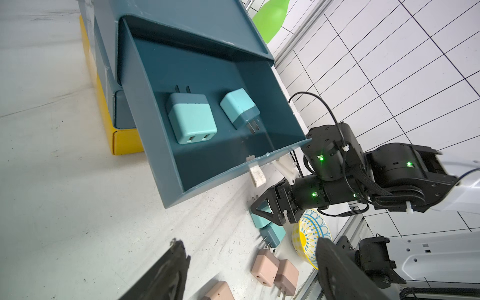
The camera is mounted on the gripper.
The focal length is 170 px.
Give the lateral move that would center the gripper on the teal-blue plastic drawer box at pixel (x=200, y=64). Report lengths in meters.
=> 0.063 to the left
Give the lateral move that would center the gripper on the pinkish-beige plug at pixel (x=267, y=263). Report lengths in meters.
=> 0.040 to the right
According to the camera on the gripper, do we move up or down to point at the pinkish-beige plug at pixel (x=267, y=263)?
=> down
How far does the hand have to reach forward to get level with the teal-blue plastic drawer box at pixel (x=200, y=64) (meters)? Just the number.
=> 0.195
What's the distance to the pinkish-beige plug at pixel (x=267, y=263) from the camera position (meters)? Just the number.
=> 0.323
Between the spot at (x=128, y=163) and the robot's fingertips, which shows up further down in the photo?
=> the robot's fingertips
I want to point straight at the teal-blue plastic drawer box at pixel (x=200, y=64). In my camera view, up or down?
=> up
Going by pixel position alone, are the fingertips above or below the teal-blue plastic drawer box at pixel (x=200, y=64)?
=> below
